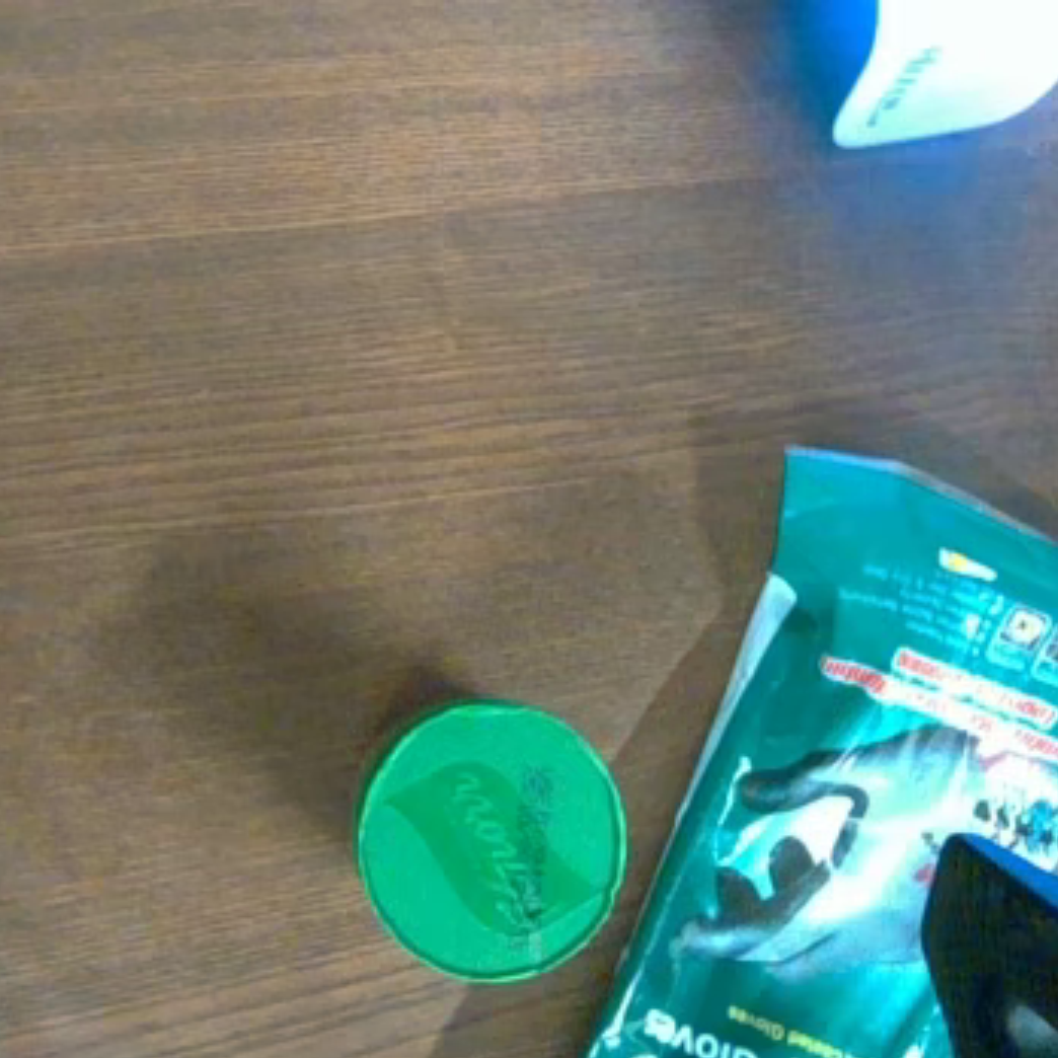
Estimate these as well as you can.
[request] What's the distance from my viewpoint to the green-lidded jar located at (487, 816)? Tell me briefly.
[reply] The camera is separated from the green-lidded jar located at (487, 816) by 24.4 cm.
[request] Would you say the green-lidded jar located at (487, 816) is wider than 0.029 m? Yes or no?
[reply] Yes
